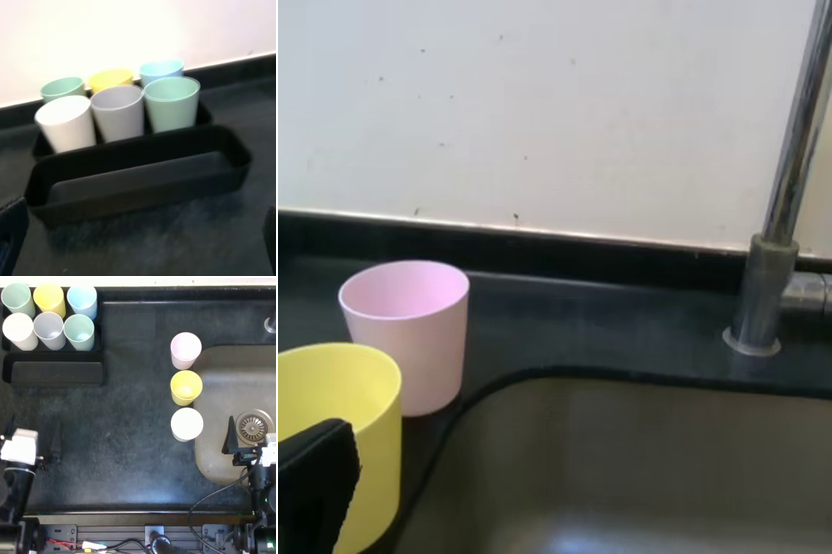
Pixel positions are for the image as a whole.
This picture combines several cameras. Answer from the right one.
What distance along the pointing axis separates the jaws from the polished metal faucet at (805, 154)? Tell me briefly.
Around 0.272 m forward.
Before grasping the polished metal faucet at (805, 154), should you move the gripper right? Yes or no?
Yes.
